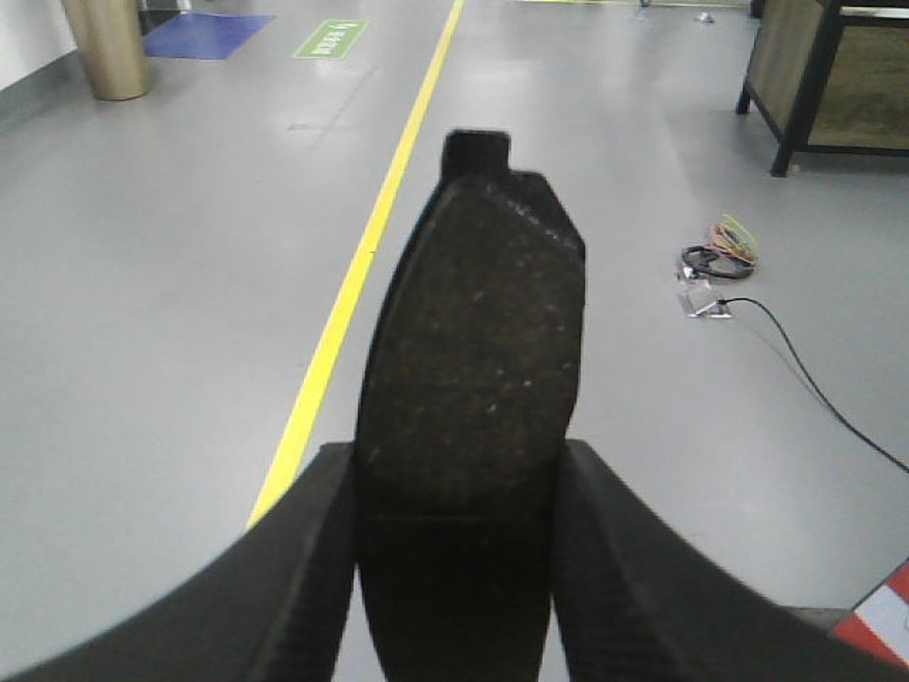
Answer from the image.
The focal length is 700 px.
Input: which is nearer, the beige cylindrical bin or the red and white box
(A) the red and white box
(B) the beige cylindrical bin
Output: A
